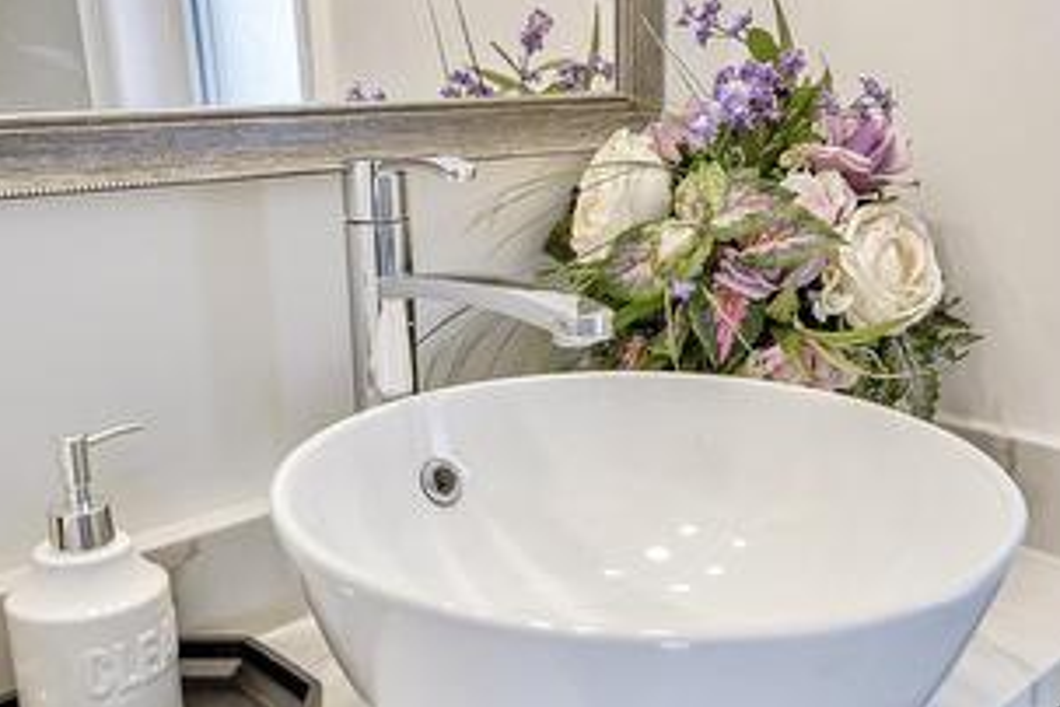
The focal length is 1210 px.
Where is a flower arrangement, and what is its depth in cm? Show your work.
Pixel: (764, 232)
Endpoints: (620, 131), (946, 365)
Apparent size = sqrt((946 - 620)^2 + (365 - 131)^2) = 401 px
Real size: about 26.6 cm
Distance = focal length * real size / apparent size = 1210 * 26.6 / 401 = 80.3 cm
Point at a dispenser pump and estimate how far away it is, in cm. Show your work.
Pixel: (82, 498)
Endpoints: (75, 551), (99, 432)
Apparent size = sqrt((99 - 75)^2 + (551 - 432)^2) = 121 px
Real size: about 6.0 cm
Distance = focal length * real size / apparent size = 1210 * 6.0 / 121 = 60.0 cm
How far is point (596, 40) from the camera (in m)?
0.941
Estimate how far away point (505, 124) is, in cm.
87.2
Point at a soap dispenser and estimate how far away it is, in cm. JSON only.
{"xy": [92, 642], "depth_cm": 58.8}
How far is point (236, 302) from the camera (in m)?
0.739
